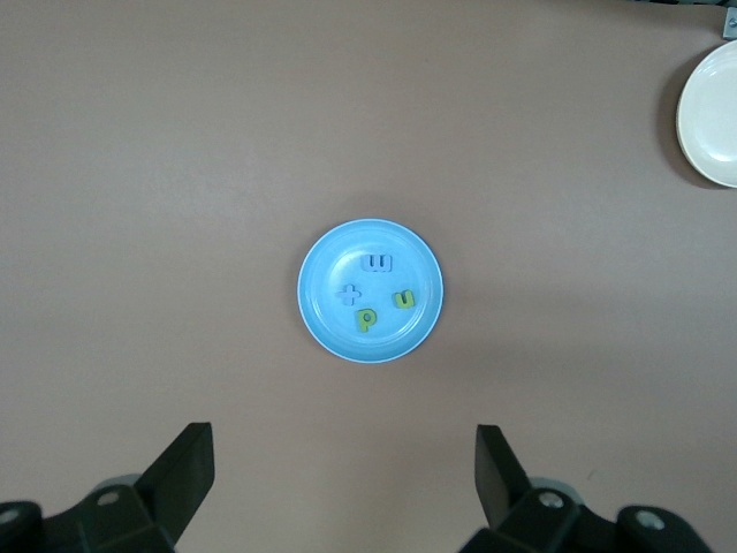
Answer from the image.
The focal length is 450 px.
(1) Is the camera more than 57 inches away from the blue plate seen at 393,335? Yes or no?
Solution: No
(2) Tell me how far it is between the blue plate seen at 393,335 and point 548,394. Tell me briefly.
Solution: Roughly 9.9 inches.
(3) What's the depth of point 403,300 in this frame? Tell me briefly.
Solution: Close to 24.9 inches.
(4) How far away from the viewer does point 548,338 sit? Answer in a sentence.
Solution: That's 25.7 inches.
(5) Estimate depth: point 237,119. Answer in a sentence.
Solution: It's roughly 24.0 inches from the lens.
